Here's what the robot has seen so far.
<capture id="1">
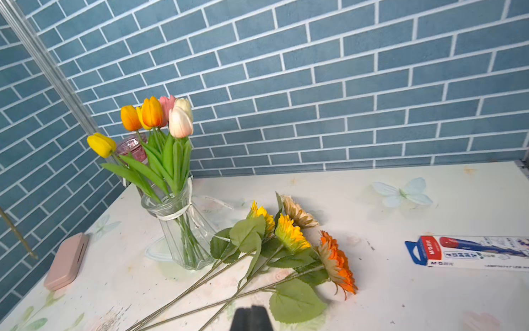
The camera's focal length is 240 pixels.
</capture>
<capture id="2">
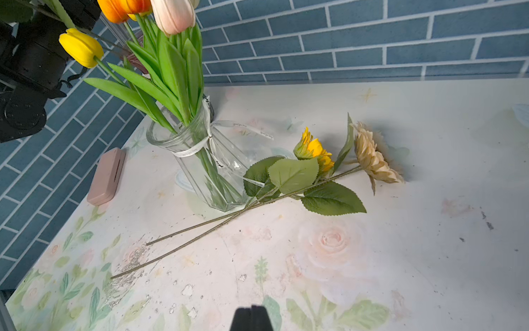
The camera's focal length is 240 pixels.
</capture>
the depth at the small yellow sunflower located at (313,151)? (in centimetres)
36.4 cm.
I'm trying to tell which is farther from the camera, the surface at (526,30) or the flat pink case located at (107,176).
The flat pink case located at (107,176).
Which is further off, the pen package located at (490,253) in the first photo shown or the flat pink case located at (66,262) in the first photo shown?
The flat pink case.
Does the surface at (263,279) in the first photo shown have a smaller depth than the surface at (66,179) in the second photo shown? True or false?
True.
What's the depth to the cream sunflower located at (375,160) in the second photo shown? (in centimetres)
32.1 cm.
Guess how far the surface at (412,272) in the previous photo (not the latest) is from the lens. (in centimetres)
41.2 cm.
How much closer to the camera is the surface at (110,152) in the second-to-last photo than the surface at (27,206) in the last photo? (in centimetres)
16.1 cm.
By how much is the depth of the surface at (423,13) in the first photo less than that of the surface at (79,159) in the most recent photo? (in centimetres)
20.6 cm.
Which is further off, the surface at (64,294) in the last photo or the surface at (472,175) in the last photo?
The surface at (64,294) in the last photo.
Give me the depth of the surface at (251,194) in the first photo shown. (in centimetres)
66.2 cm.
